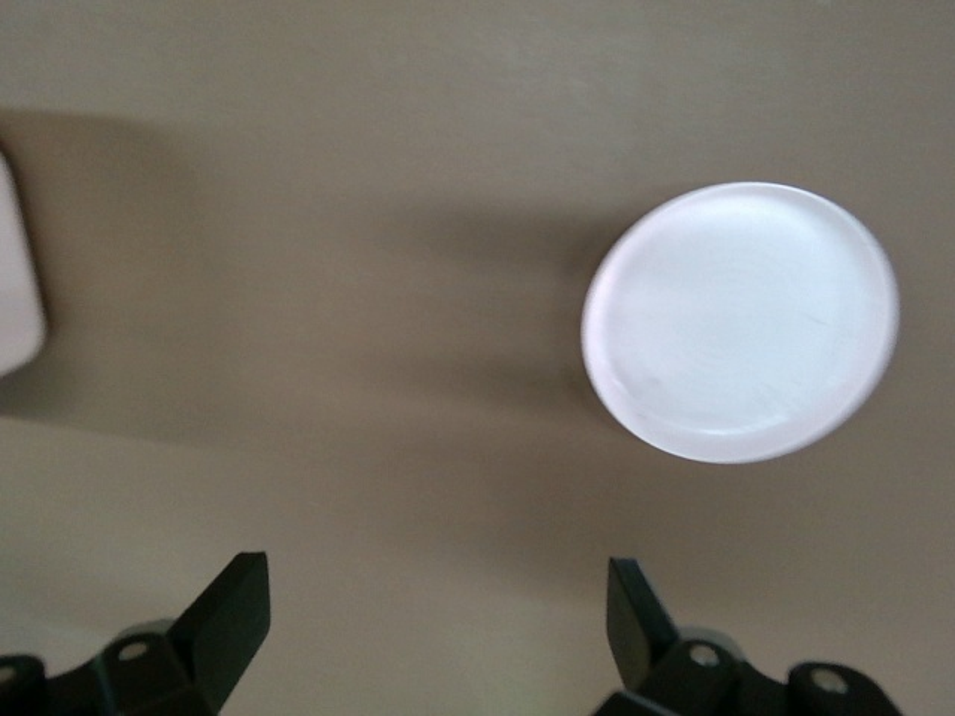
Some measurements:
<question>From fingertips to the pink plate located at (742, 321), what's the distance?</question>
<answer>Distance is 29.4 centimeters.</answer>
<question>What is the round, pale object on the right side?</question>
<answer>It looks like a plain white plate with a slightly raised rim.</answer>
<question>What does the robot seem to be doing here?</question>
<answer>It may be getting ready to pick something up, since its open gripper is over the surface and holding nothing, but the exact task isn't clear.</answer>
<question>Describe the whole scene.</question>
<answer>A camera looks down at a plain beige-brown surface with a round white plate on the right and part of a pale, rounded-cornered object cut off at the left edge. Soft shadows fall across the surface between them. Two black gripper fingers reach in from the bottom of the view.</answer>
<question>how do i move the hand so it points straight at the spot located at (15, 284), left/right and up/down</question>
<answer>It needs 33.3 centimeters left and 8.6 centimeters up.</answer>
